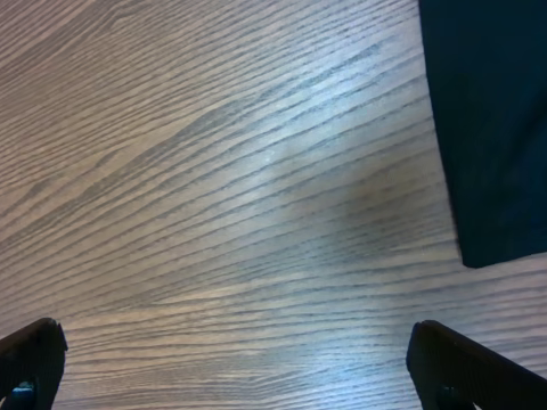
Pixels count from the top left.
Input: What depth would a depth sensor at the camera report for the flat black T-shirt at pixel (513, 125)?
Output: That's 19.5 centimeters.
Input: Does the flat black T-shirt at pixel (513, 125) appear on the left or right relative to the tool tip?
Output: Right, judging by the image.
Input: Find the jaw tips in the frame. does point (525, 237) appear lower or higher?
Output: In the frame, point (525, 237) appears higher than the jaw tips.
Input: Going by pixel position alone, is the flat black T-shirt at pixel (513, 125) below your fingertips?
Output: No.
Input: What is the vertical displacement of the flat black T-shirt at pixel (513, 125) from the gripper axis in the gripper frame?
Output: That's 2.8 centimeters up, gripper frame.
